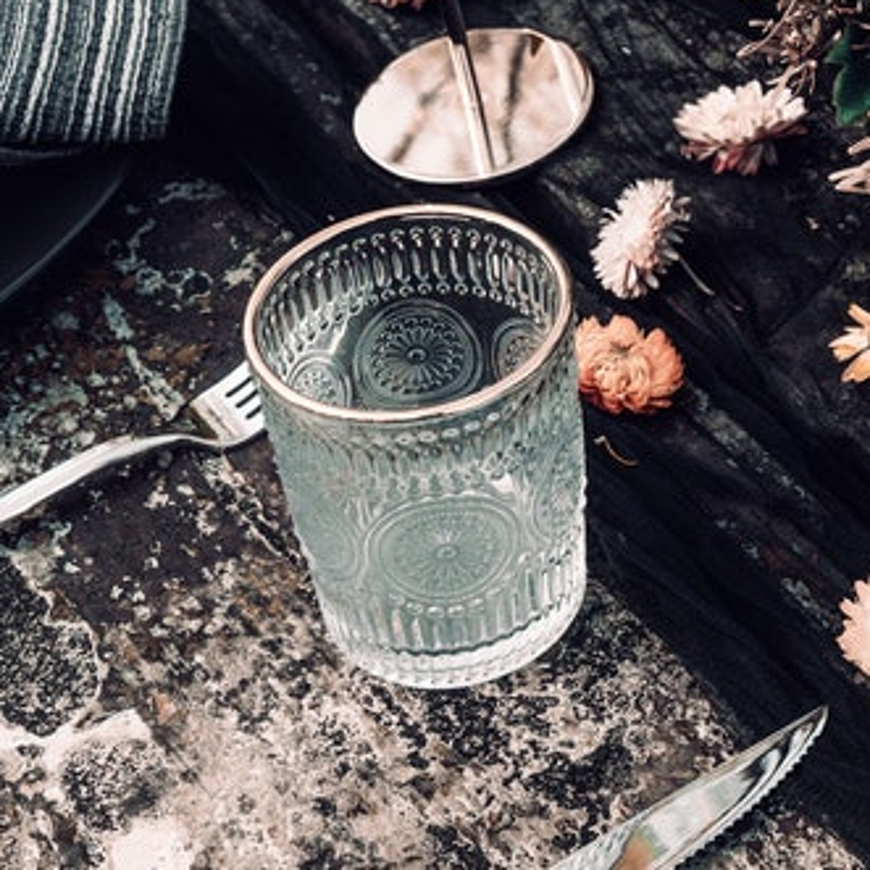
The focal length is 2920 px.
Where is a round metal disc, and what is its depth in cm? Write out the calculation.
Location: (450, 130)
Opposite edges: (356, 135), (590, 80)
Size in the image = √((590 - 356)² + (135 - 80)²) = 240 px
Real size ≈ 8.4 cm
Depth = focal length · real size / size in the image = 2920 · 8.4 / 240 = 102.2 cm
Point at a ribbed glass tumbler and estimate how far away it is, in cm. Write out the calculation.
Location: (429, 437)
Opposite edges: (392, 211), (466, 679)
Size in the image = √((466 - 392)² + (679 - 211)²) = 474 px
Real size ≈ 13.2 cm
Depth = focal length · real size / size in the image = 2920 · 13.2 / 474 = 81.3 cm
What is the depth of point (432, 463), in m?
0.78
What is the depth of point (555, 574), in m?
0.82
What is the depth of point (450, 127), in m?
1.01
